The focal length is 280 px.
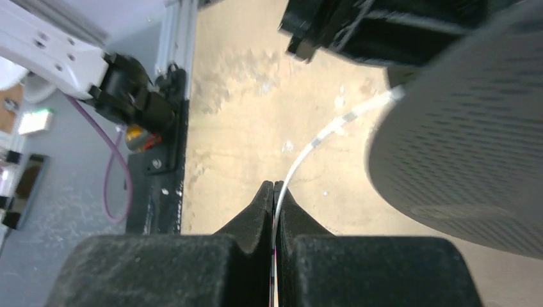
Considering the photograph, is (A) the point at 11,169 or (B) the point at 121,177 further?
(A) the point at 11,169

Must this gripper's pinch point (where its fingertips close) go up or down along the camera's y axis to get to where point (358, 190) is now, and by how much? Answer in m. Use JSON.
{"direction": "down", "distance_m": 0.023}

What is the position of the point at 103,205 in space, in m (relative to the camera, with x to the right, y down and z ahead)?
(-0.309, 0.085, 0.492)

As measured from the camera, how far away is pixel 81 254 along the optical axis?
3.3 cm

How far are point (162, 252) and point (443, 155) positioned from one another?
0.282ft

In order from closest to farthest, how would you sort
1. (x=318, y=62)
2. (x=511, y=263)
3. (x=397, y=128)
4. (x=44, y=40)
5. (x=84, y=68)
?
1. (x=397, y=128)
2. (x=511, y=263)
3. (x=44, y=40)
4. (x=84, y=68)
5. (x=318, y=62)

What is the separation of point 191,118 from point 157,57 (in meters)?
0.18

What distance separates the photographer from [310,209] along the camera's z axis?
0.34m

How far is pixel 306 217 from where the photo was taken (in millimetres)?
95

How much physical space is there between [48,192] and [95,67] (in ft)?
1.28

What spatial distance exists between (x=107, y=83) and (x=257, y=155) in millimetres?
216

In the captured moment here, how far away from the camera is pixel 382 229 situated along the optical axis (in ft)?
0.99

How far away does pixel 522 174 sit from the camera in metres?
0.08

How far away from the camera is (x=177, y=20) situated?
1.888 feet

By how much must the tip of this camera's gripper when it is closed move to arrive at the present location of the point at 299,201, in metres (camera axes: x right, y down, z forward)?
(0.030, 0.039, 0.204)

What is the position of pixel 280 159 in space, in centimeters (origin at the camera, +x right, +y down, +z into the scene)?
(0.5, 0.2, 38.2)

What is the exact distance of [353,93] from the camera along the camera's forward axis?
36.7cm

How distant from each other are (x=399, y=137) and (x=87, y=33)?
770 millimetres

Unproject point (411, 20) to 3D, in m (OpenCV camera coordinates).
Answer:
(0.052, -0.053, 0.106)

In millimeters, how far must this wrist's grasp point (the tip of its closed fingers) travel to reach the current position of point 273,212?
48

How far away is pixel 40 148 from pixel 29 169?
53 millimetres

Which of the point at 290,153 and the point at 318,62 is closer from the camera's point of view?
the point at 290,153

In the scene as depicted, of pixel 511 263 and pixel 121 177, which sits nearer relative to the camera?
pixel 511 263

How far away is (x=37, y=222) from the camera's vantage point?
55.9 centimetres

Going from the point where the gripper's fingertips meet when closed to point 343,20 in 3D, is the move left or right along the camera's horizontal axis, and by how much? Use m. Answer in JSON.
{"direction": "right", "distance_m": 0.027}

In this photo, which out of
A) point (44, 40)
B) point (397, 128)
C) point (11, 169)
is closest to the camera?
point (397, 128)

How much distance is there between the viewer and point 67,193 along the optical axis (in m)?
0.55
